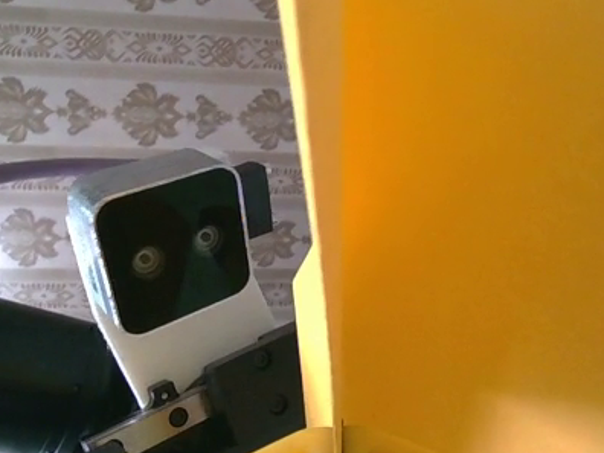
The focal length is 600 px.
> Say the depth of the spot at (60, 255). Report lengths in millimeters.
About 672 mm from the camera.
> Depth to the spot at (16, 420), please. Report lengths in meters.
0.212 m or so.
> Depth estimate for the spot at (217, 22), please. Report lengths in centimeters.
About 63.8 cm from the camera.
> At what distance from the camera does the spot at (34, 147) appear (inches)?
Approximately 25.8 in.
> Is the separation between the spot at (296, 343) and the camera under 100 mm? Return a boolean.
False
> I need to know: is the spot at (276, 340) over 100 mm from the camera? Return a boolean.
True
